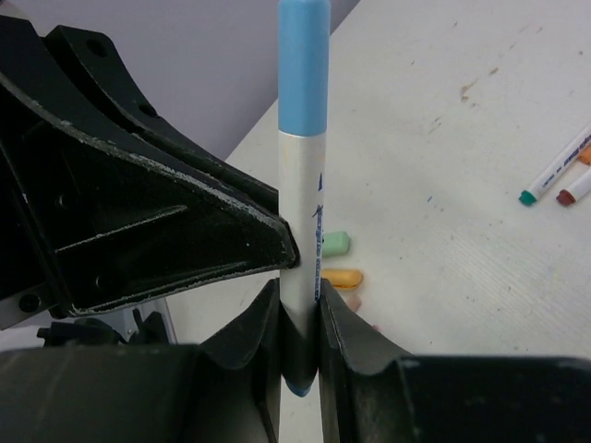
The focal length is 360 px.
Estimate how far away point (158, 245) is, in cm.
11.5
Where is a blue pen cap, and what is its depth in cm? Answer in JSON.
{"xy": [305, 18], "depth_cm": 7.8}
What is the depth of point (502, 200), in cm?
30.5
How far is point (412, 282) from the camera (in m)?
0.324
